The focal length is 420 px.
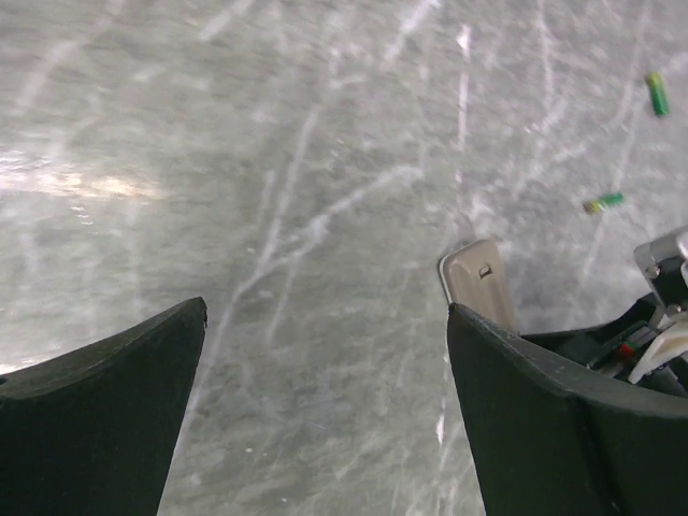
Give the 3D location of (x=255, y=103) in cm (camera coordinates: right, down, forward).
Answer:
(-5.4, -9.6, 25.8)

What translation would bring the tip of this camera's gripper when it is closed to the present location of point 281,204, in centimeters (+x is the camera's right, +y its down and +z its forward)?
(-3.3, -5.3, 11.8)

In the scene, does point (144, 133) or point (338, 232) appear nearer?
point (144, 133)

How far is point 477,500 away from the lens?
34.3cm

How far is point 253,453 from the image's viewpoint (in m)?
0.27

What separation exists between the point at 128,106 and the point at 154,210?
58 millimetres

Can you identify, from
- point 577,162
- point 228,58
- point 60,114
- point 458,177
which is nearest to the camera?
point 60,114

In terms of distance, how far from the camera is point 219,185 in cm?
25.1

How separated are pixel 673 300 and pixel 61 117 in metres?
0.32

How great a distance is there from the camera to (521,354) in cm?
9.7

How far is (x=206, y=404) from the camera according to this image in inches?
9.93

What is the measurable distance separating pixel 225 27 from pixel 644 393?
26.9cm

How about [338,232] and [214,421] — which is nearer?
[214,421]

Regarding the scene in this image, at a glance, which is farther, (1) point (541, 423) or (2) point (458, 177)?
(2) point (458, 177)

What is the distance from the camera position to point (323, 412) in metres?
0.28

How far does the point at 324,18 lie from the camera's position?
10.81 inches

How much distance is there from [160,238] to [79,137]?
6.6cm

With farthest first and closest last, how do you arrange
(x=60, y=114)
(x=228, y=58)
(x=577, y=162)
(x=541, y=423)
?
1. (x=577, y=162)
2. (x=228, y=58)
3. (x=60, y=114)
4. (x=541, y=423)

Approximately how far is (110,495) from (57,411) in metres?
0.03

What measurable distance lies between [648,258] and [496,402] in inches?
5.96

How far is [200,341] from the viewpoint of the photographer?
0.14 meters

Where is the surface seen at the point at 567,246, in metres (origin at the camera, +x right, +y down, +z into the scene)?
(0.202, -0.013, 0.377)

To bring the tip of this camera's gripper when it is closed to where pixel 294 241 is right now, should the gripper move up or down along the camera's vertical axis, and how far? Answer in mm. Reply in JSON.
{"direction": "up", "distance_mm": 30}

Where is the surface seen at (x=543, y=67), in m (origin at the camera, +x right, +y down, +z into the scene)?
(0.172, -0.166, 0.358)

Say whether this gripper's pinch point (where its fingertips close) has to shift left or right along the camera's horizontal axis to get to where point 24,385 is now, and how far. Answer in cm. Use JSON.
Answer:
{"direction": "left", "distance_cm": 5.0}

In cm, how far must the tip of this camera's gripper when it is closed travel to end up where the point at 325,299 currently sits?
13.3

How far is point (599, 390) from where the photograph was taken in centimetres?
7.6
